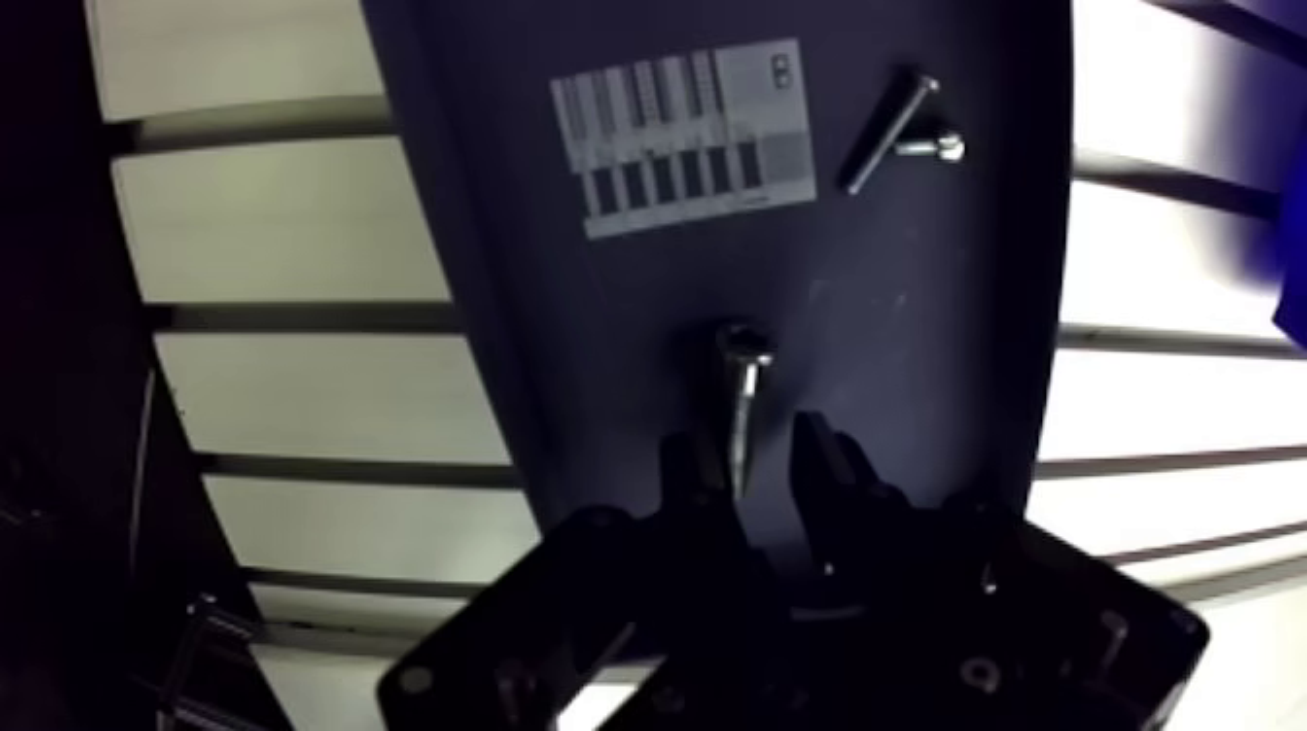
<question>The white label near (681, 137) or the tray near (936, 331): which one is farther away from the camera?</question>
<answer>That would be the tray.</answer>
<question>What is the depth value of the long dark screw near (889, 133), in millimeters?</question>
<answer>The camera is 143 mm from the long dark screw near (889, 133).</answer>
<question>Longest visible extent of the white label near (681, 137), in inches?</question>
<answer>It's about 2.0 in long.</answer>
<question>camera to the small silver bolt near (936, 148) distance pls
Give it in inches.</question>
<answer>Looks like 5.6 in.</answer>
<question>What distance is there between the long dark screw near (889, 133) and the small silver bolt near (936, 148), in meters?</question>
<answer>Around 0.011 m, point to point.</answer>
